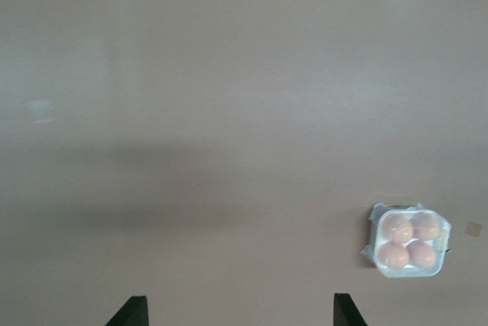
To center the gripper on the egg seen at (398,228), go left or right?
right
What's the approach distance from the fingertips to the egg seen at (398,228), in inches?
11.7 in
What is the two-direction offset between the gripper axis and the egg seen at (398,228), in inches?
right: 8.3 in, down: 1.3 in
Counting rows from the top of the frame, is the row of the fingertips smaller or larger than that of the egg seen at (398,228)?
larger
